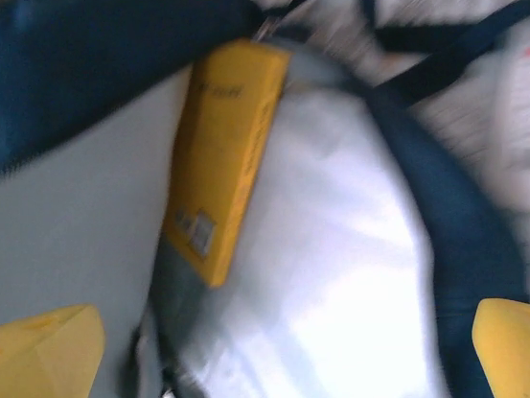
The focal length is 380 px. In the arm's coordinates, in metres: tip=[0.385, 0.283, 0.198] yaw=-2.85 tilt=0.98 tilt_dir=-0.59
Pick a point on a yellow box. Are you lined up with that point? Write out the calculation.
Yellow box: at (225, 163)
Going straight down, the gripper lands at: (491, 289)
Gap right in the image ≈ -0.182 m
Gap up in the image ≈ 0.105 m
Image right, in the arm's axes = (cos(yaw), sin(yaw)) = (cos(-2.85), sin(-2.85)) = (-0.958, -0.287)
Image up, in the arm's axes = (-sin(yaw), cos(yaw)) = (0.287, -0.958)
Move = gap right * image right + gap up * image up = -0.182 * (-0.958, -0.287) + 0.105 * (0.287, -0.958) = (0.204, -0.048) m
Goal = tip + move = (0.385, 0.283) + (0.204, -0.048) = (0.589, 0.235) m
Distance to move = sqrt(0.204^2 + (-0.048)^2) = 0.210 m
Lined up (within 0.02 m)? 0.210 >= 0.02, so no
